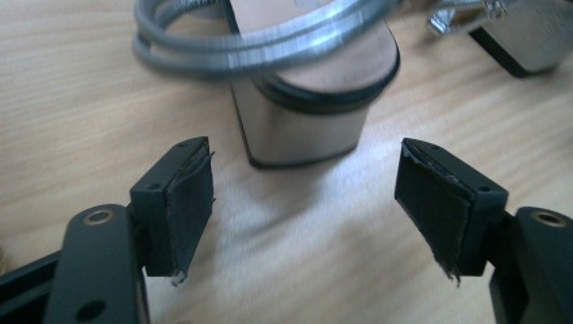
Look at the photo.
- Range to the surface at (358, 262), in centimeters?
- about 11.3 cm
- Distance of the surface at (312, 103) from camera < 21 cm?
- yes
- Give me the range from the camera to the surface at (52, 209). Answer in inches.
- about 4.2 in
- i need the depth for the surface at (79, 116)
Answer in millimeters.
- about 125 mm
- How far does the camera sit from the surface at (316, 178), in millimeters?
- about 127 mm
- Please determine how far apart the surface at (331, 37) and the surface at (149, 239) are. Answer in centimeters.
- about 7.2 cm
